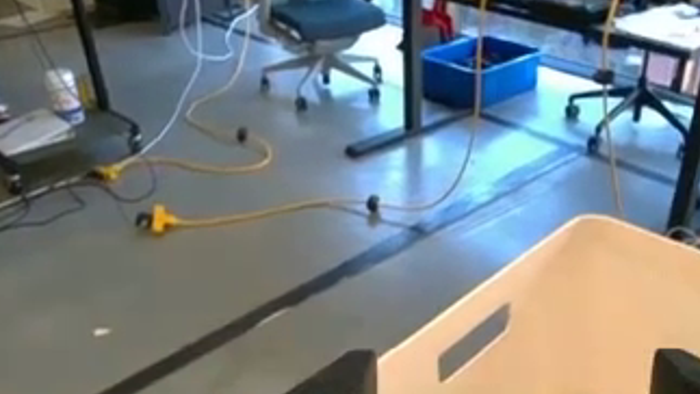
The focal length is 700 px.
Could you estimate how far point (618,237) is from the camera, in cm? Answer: ~52 cm
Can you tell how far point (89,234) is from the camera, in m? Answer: ~2.61 m
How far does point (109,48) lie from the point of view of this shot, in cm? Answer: ~437 cm
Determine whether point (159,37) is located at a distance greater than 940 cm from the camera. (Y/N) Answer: N
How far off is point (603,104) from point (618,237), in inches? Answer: ~113 in
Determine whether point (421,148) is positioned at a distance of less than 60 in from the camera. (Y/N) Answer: N
